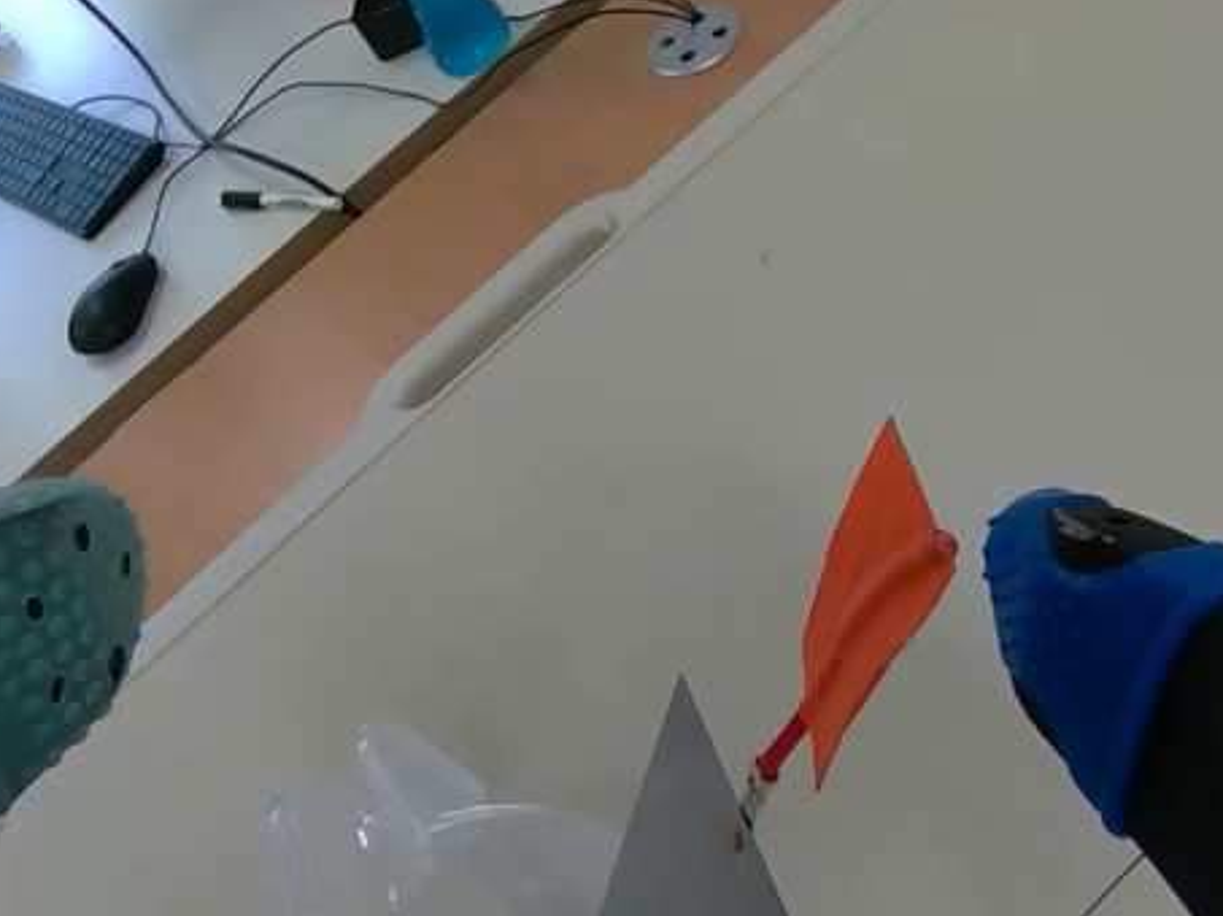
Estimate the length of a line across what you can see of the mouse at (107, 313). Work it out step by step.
Real span ≈ 9.9 cm
Edge pixels: (87, 356), (137, 254)
Apparent span = √((137 - 87)² + (356 - 254)²) = 114 px
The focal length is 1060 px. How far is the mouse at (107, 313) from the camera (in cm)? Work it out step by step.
Distance from the camera = focal length × real span / apparent span = 1060 × 9.9 / 114 = 92.1 cm
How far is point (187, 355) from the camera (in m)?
0.853
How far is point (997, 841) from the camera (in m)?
0.239
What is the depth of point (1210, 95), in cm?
32.2
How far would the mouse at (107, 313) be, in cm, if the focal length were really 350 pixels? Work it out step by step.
Distance from the camera = focal length × real span / apparent span = 350 × 9.9 / 114 = 30.4 cm
